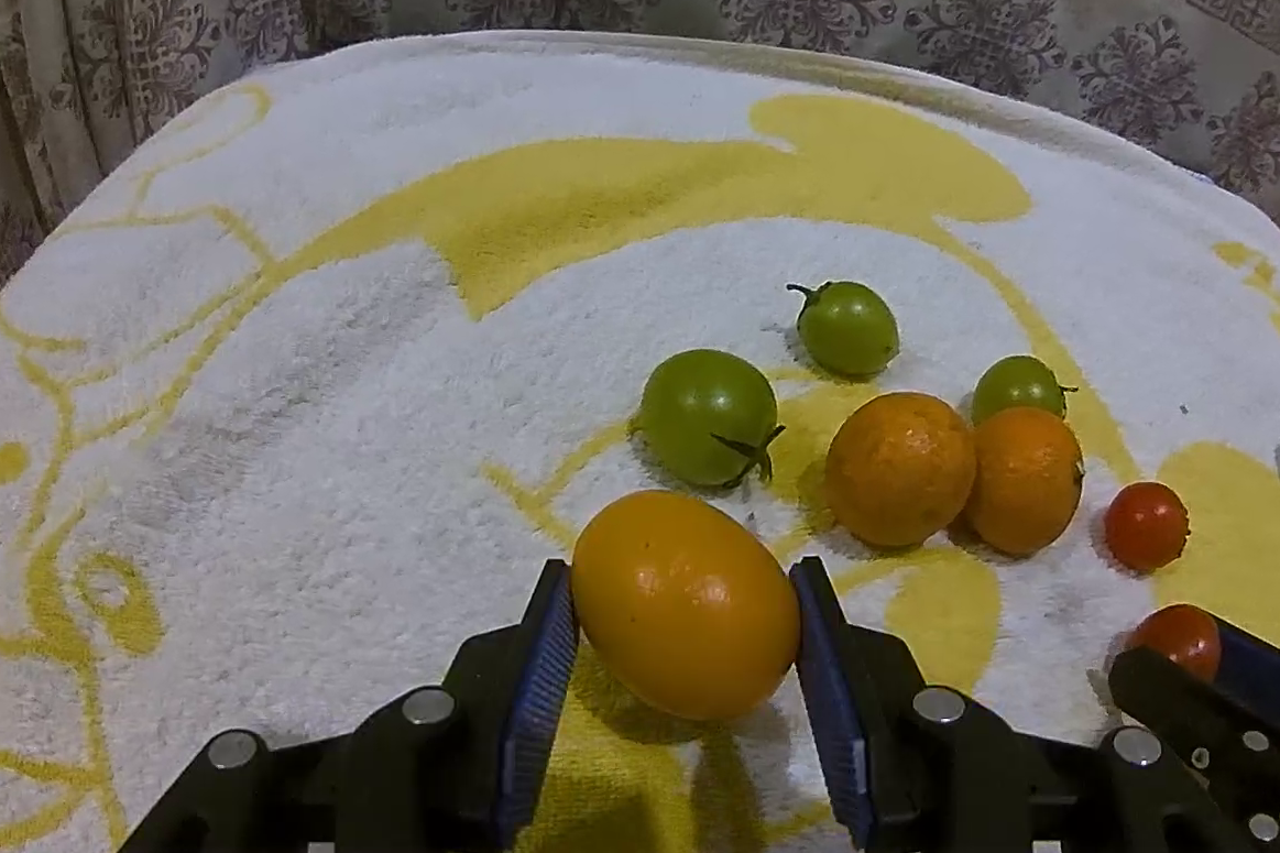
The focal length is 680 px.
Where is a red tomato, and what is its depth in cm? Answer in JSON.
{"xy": [1145, 520], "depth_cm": 16.3}
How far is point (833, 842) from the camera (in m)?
0.118
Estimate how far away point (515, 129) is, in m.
0.277
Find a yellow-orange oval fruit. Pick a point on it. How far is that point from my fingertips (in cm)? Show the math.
Where the fingertips would meet: pixel (682, 581), depth ~ 13.1 cm
Yellow-orange oval fruit: pixel (687, 603), depth ~ 10.5 cm
Forward = object depth - fingertip depth = 10.5 - 13.1 = -2.6 cm
Right of the fingertips ~ 0.1 cm
Down from the fingertips ~ -0.3 cm
Distance = sqrt(forward**2 + right**2 + down**2) = sqrt((-2.6)**2 + 0.1**2 + (-0.3)**2) = 2.6 cm
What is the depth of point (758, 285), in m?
0.233
